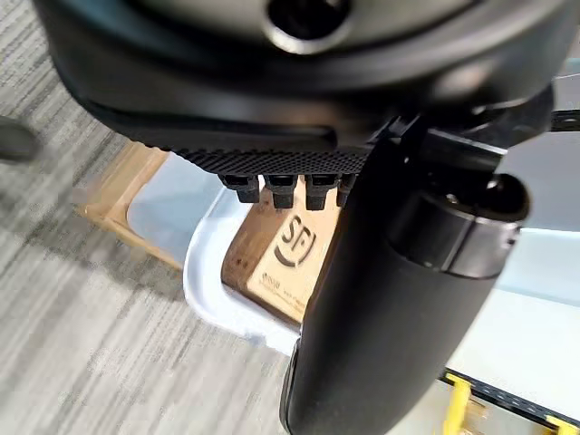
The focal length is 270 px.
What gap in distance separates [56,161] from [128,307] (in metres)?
0.324

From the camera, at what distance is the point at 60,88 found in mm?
474

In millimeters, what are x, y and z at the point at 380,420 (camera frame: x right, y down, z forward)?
(22, 54, 77)

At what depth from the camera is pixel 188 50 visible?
4.5cm

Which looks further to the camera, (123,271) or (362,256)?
(123,271)

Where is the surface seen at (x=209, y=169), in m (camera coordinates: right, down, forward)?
(-0.031, -0.019, 0.091)

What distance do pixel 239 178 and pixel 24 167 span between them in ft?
1.842

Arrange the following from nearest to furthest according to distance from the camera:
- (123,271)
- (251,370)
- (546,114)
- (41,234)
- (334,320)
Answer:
(546,114), (334,320), (41,234), (123,271), (251,370)

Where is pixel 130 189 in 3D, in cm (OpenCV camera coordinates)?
(-28.6, -6.3, 45.5)

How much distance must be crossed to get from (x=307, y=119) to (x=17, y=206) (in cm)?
62.7

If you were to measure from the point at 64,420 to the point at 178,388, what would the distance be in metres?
0.250

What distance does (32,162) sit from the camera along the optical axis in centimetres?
46.2

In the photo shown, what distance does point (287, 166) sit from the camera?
0.278ft

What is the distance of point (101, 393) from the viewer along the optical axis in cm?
59.7

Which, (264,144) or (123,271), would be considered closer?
(264,144)

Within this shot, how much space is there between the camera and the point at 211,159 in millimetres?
83

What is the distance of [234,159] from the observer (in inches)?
3.23

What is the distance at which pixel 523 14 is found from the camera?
3.8 cm

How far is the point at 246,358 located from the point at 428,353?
989 millimetres

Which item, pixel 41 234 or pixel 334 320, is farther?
pixel 41 234

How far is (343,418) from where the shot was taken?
0.078 m

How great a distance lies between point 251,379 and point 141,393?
0.396 m

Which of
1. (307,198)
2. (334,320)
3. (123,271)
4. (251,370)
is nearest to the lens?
(334,320)
